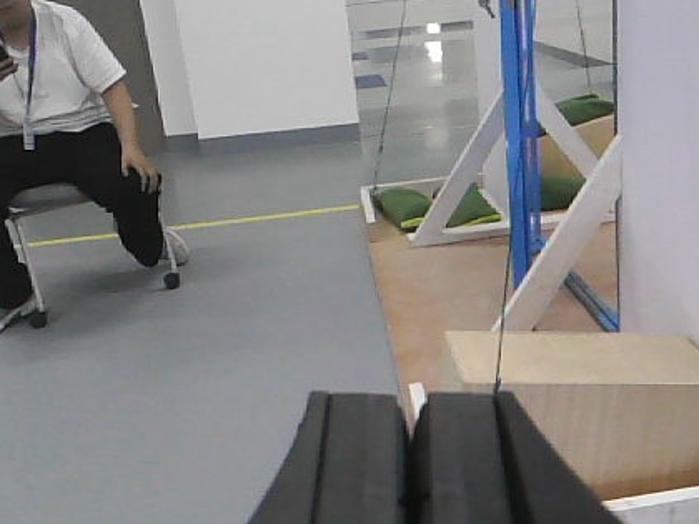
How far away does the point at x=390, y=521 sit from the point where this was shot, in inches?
3.6 in
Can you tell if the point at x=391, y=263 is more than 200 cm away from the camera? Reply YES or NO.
YES
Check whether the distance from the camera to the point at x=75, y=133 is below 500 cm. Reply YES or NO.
YES
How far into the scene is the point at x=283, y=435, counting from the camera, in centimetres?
198.0 cm
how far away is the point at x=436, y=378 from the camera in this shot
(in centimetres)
209.4 cm
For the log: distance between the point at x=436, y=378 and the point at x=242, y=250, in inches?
56.1 in
